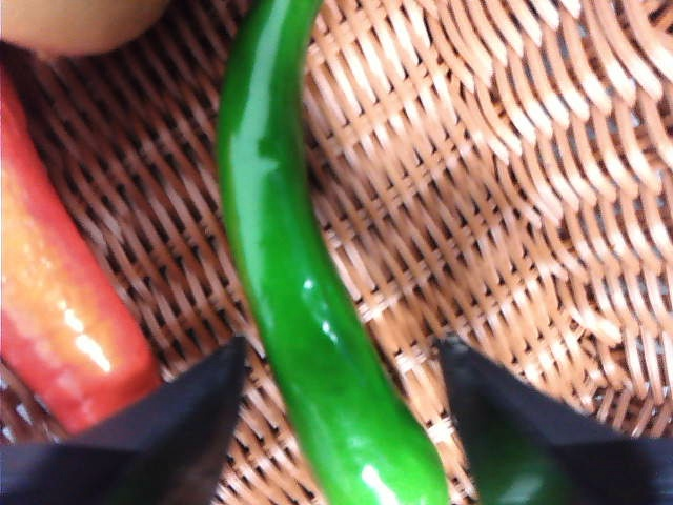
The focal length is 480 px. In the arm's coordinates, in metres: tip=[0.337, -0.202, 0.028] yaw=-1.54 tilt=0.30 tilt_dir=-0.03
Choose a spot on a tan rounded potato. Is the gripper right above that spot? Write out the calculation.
Tan rounded potato: at (73, 17)
Where the gripper would land: (344, 349)
Gap right in the picture ≈ -0.052 m
Gap up in the picture ≈ 0.075 m
Picture right, in the arm's axes = (cos(yaw), sin(yaw)) = (cos(-1.54), sin(-1.54)) = (0.031, -1.000)
Picture up, in the arm's axes = (-sin(yaw), cos(yaw)) = (1.000, 0.031)
Move = gap right × picture right + gap up × picture up = -0.052 × (0.031, -1.000) + 0.075 × (1.000, 0.031) = (0.073, 0.054) m
New position = tip + move = (0.337, -0.202) + (0.073, 0.054) = (0.410, -0.148) m
Distance to move = √(0.073² + 0.054²) = 0.091 m
Lined up (within 0.02 m)? 0.091 ≥ 0.02, so no
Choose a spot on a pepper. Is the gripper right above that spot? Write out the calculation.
Pepper: at (289, 262)
Where the gripper would land: (344, 349)
Gap right in the picture ≈ -0.013 m
Gap up in the picture ≈ 0.026 m
Picture right, in the arm's axes = (cos(yaw), sin(yaw)) = (cos(-1.54), sin(-1.54)) = (0.031, -1.000)
Picture up, in the arm's axes = (-sin(yaw), cos(yaw)) = (1.000, 0.031)
Move = gap right × picture right + gap up × picture up = -0.013 × (0.031, -1.000) + 0.026 × (1.000, 0.031) = (0.026, 0.014) m
New position = tip + move = (0.337, -0.202) + (0.026, 0.014) = (0.363, -0.188) m
Distance to move = √(0.026² + 0.014²) = 0.030 m
Lined up (within 0.02 m)? 0.030 ≥ 0.02, so no
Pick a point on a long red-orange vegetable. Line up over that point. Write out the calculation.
Long red-orange vegetable: at (53, 294)
Where the gripper would land: (344, 349)
Gap right in the picture ≈ -0.064 m
Gap up in the picture ≈ 0.020 m
Picture right, in the arm's axes = (cos(yaw), sin(yaw)) = (cos(-1.54), sin(-1.54)) = (0.031, -1.000)
Picture up, in the arm's axes = (-sin(yaw), cos(yaw)) = (1.000, 0.031)
Move = gap right × picture right + gap up × picture up = -0.064 × (0.031, -1.000) + 0.020 × (1.000, 0.031) = (0.018, 0.065) m
New position = tip + move = (0.337, -0.202) + (0.018, 0.065) = (0.355, -0.137) m
Distance to move = √(0.018² + 0.065²) = 0.067 m
Lined up before moving (within 0.02 m)? 0.067 ≥ 0.02, so no
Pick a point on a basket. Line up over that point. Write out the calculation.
Basket: at (505, 190)
Where the gripper would land: (344, 349)
Gap right in the picture ≈ 0.045 m
Gap up in the picture ≈ 0.045 m
Picture right, in the arm's axes = (cos(yaw), sin(yaw)) = (cos(-1.54), sin(-1.54)) = (0.031, -1.000)
Picture up, in the arm's axes = (-sin(yaw), cos(yaw)) = (1.000, 0.031)
Move = gap right × picture right + gap up × picture up = 0.045 × (0.031, -1.000) + 0.045 × (1.000, 0.031) = (0.046, -0.044) m
New position = tip + move = (0.337, -0.202) + (0.046, -0.044) = (0.383, -0.246) m
Distance to move = √(0.046² + (-0.044)²) = 0.064 m
Lined up before moving (within 0.02 m)? 0.064 ≥ 0.02, so no
